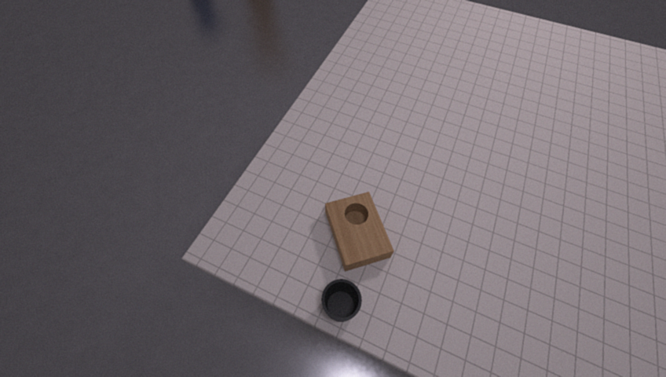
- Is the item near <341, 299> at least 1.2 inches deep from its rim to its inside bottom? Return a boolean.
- True
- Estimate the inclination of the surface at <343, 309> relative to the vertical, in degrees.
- 90 degrees.
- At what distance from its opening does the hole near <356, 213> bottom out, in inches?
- 1.3 inches.
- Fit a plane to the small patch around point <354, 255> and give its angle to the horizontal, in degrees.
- 0 degrees.
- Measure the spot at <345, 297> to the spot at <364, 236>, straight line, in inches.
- 3.9 inches.
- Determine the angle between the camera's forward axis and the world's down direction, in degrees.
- 30 degrees.
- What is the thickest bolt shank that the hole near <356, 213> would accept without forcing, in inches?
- 1.6 inches.
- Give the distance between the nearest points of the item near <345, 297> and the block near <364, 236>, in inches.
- 1.0 inches.
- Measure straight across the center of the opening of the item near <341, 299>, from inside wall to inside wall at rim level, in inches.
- 1.9 inches.
